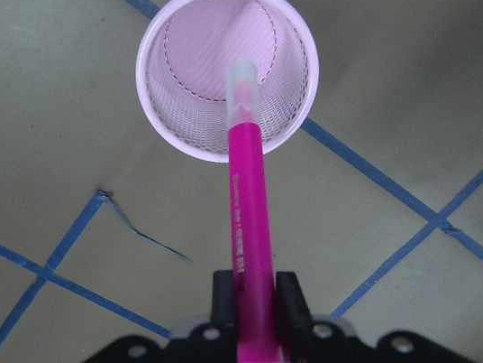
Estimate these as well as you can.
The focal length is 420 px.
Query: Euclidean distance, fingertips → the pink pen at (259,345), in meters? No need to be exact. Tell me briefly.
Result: The straight-line distance between the gripper tips and the pink pen at (259,345) is 0.02 m.
